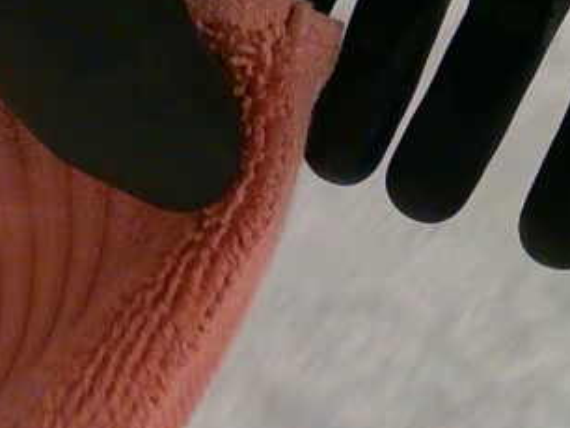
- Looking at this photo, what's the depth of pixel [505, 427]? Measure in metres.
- Approximately 0.636 metres.
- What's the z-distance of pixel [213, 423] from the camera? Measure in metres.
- Approximately 0.694 metres.
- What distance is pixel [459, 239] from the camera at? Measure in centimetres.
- Approximately 65.6 centimetres.
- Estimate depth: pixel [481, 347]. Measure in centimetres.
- Approximately 64.6 centimetres.
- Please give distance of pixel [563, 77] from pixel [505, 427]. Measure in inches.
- Approximately 12.5 inches.
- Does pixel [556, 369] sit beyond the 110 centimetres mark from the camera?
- No.
